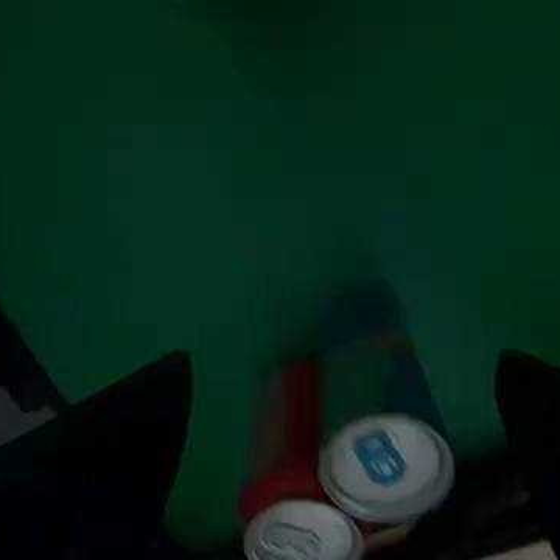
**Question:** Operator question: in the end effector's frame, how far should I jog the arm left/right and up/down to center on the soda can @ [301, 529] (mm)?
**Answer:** 3 millimeters to the left, then 126 millimeters down

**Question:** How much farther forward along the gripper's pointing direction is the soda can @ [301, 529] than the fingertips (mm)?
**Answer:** roughly 77 millimeters

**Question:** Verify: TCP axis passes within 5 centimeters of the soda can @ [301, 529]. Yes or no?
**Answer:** no

